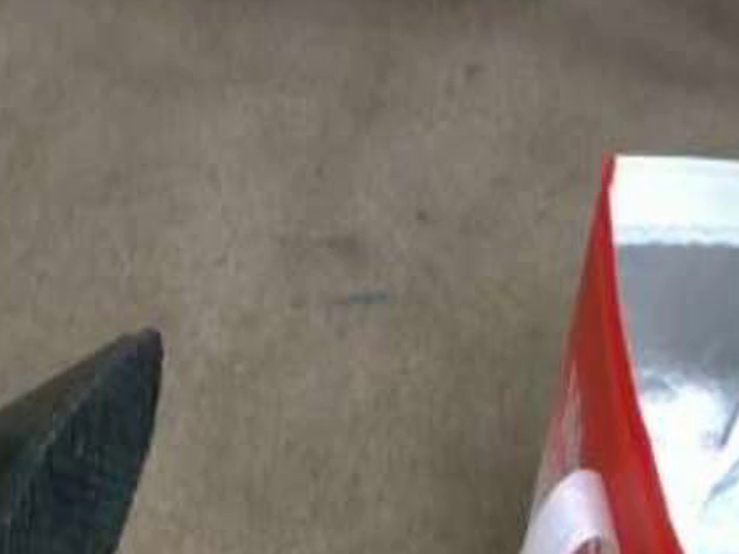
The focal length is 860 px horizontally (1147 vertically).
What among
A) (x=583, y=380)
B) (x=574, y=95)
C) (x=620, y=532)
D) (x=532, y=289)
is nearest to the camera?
(x=620, y=532)

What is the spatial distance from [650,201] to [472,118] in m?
0.56

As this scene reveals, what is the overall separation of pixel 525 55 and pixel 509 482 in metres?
0.45

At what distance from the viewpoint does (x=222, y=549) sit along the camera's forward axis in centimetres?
57.5

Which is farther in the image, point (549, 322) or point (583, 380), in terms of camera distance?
point (549, 322)

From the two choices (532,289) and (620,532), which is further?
(532,289)

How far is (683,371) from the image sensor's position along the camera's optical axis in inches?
14.75

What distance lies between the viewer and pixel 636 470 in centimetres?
24.4

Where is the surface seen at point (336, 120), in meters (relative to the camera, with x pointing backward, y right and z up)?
(-0.866, -0.031, 0.116)

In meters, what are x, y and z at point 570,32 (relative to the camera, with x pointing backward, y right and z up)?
(-0.968, 0.230, 0.208)

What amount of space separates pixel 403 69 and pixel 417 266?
239mm

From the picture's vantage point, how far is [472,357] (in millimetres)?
677

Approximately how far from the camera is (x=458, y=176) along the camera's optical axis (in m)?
0.82

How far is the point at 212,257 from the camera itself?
75.2 cm

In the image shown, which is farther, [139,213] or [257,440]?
[139,213]

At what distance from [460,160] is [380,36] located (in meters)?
0.19

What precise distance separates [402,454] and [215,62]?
448 mm

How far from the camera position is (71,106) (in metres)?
0.88

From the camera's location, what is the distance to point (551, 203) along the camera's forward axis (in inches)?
31.16

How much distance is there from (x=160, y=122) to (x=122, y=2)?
19.2 cm

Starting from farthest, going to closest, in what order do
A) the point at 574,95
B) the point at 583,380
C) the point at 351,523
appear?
the point at 574,95, the point at 351,523, the point at 583,380

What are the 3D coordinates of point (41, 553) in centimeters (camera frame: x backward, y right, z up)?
(-8.7, -3.3, -2.1)

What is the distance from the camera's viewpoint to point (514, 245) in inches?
29.85
